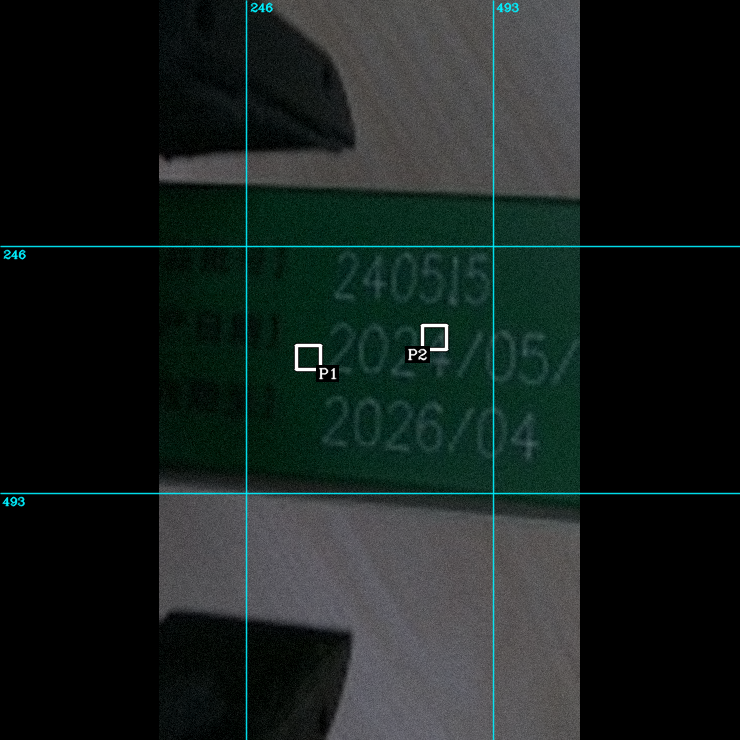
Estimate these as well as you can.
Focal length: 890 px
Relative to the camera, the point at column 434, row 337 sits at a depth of 9 centimeters.
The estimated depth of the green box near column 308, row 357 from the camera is 9 centimeters.
